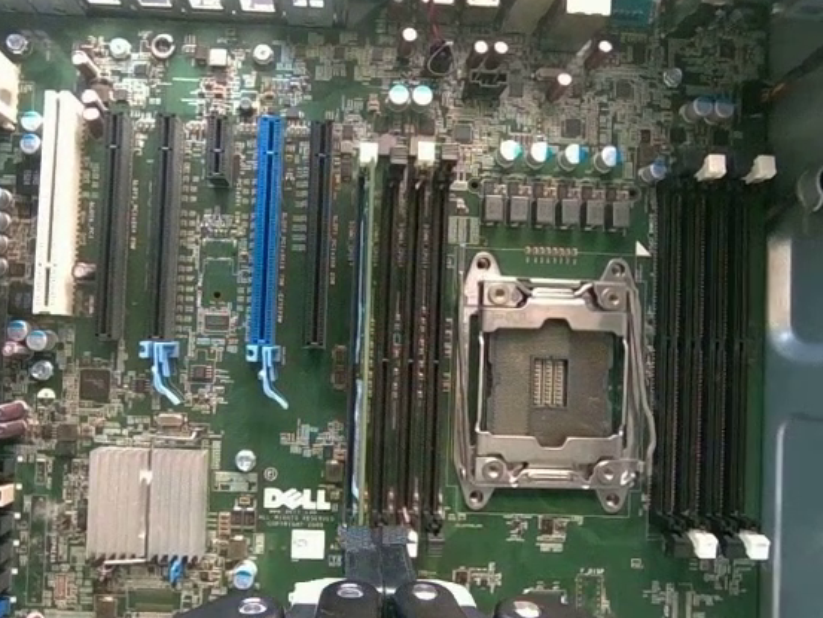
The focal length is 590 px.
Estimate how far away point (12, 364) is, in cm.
23.4
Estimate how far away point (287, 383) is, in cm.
23.8
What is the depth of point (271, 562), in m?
0.236
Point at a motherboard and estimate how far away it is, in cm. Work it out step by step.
Location: (222, 283)
Edges: (8, 338), (758, 338)
Span in the image = 758 - 8 = 750 px
Actual span ≈ 30.6 cm
Depth = focal length × actual span / span in the image = 590 × 30.6 / 750 = 24.1 cm
